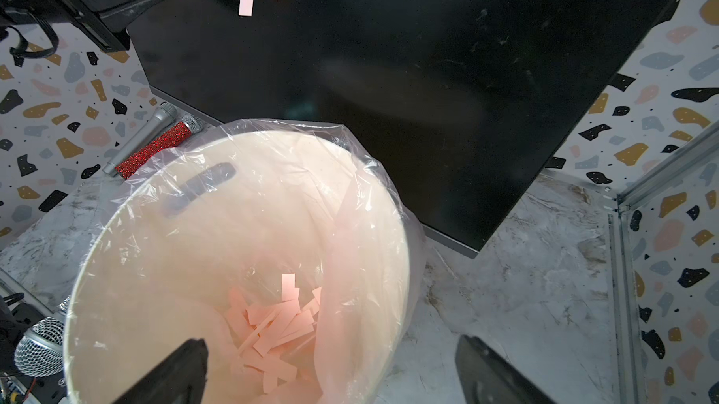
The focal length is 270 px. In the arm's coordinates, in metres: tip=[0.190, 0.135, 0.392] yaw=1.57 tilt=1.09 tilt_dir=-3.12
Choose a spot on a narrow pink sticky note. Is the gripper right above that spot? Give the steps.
Narrow pink sticky note: at (288, 309)
Where the gripper would land: (342, 376)
Offset right in the image ≈ -0.083 m
Offset up in the image ≈ 0.092 m
Image right, in the arm's axes = (cos(yaw), sin(yaw)) = (cos(1.57), sin(1.57)) = (0.001, 1.000)
Image up, in the arm's axes = (-sin(yaw), cos(yaw)) = (-1.000, 0.001)
Move = offset right · image right + offset up · image up = -0.083 · (0.001, 1.000) + 0.092 · (-1.000, 0.001) = (-0.092, -0.083) m
New position = tip + move = (0.190, 0.135) + (-0.092, -0.083) = (0.098, 0.052) m
Distance to move = √((-0.092)² + (-0.083)²) = 0.124 m
Lined up (within 0.02 m)? 0.124 ≥ 0.02, so no
